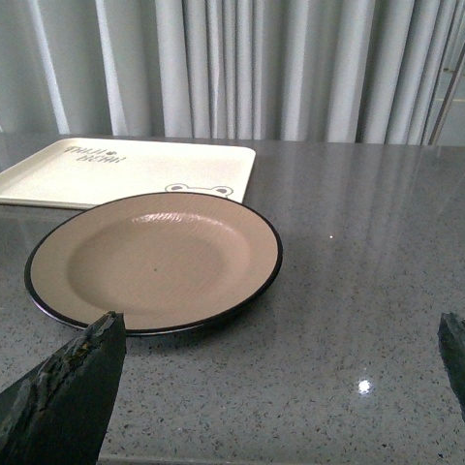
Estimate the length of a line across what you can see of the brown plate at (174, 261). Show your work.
Real size: about 21.4 cm
Opposite edges: (25, 273), (281, 254)
Apparent size = sqrt((281 - 25)^2 + (273 - 254)^2) = 257 px
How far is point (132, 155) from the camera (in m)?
0.70
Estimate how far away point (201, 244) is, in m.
0.41
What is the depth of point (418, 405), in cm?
26.8
